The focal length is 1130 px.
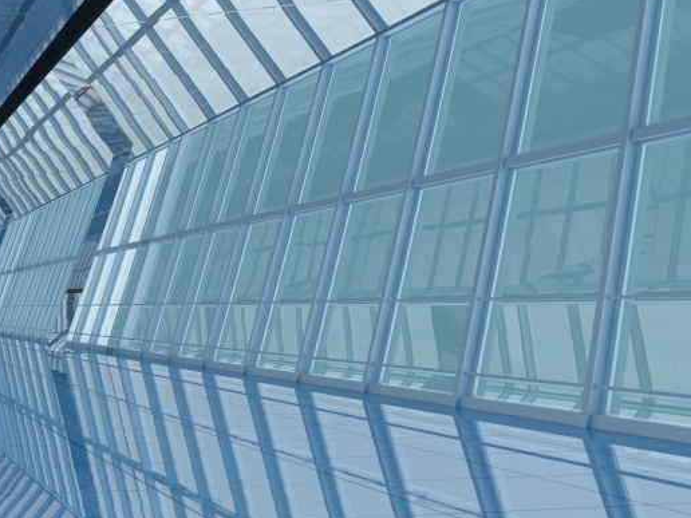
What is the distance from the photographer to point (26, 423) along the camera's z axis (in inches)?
352

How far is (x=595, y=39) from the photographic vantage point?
45233 millimetres

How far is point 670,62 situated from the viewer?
46988 millimetres

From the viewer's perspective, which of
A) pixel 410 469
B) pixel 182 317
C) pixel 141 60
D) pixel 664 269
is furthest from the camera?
pixel 664 269

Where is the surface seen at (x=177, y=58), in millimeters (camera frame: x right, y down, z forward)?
(-2126, -2481, 14424)

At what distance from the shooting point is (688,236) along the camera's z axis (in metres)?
45.8

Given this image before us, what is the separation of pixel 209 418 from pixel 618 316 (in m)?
3.30

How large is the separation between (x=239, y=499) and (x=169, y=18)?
23.5 ft

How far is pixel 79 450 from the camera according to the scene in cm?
733

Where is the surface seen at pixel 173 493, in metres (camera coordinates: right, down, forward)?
(-0.81, 1.03, 5.73)

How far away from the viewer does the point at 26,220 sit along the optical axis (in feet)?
140

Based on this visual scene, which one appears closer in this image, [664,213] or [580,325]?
[580,325]

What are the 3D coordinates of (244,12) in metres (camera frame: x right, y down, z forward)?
(-1.07, -2.61, 12.23)

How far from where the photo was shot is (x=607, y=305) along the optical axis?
968 centimetres

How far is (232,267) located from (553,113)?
1038 inches

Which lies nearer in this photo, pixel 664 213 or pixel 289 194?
pixel 289 194

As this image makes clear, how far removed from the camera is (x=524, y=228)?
40.4m

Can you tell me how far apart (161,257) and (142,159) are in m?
14.9

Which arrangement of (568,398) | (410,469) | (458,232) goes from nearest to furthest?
(410,469), (458,232), (568,398)

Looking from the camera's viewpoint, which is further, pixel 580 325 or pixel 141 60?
pixel 580 325

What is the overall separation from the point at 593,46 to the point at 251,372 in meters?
32.0

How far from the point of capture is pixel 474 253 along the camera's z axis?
38563 mm

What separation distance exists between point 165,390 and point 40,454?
5.92 metres
